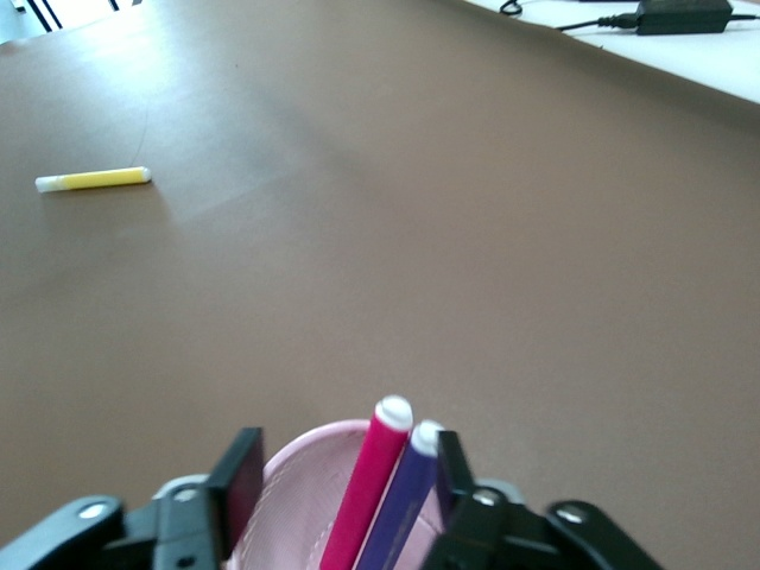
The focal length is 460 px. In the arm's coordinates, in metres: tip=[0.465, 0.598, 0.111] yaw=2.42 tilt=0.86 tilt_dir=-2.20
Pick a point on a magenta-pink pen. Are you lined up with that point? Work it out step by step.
Magenta-pink pen: pixel (365, 487)
Where the gripper would land, going straight down: (358, 467)
Gap right in the image: about 0.002 m
Gap up in the image: about -0.005 m
Image right, in the arm's axes = (cos(yaw), sin(yaw)) = (cos(2.42), sin(2.42)) = (-0.751, 0.661)
Image up, in the arm's axes = (-sin(yaw), cos(yaw)) = (-0.661, -0.751)
Move = gap right * image right + gap up * image up = 0.002 * (-0.751, 0.661) + (-0.005) * (-0.661, -0.751) = (0.002, 0.005) m
New position = tip + move = (0.465, 0.598) + (0.002, 0.005) = (0.467, 0.603) m
Length of the move = sqrt(0.002^2 + 0.005^2) = 0.005 m
Lined up (within 0.02 m)? 0.005 < 0.02, so yes
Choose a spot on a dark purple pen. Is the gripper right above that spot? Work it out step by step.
Dark purple pen: pixel (399, 498)
Where the gripper would land, going straight down: (358, 467)
Gap right in the image: about 0.014 m
Gap up in the image: about -0.010 m
Image right, in the arm's axes = (cos(yaw), sin(yaw)) = (cos(2.42), sin(2.42)) = (-0.751, 0.661)
Image up, in the arm's axes = (-sin(yaw), cos(yaw)) = (-0.661, -0.751)
Move = gap right * image right + gap up * image up = 0.014 * (-0.751, 0.661) + (-0.010) * (-0.661, -0.751) = (-0.004, 0.017) m
New position = tip + move = (0.465, 0.598) + (-0.004, 0.017) = (0.461, 0.615) m
Length of the move = sqrt((-0.004)^2 + 0.017^2) = 0.017 m
Lined up (within 0.02 m)? 0.017 < 0.02, so yes
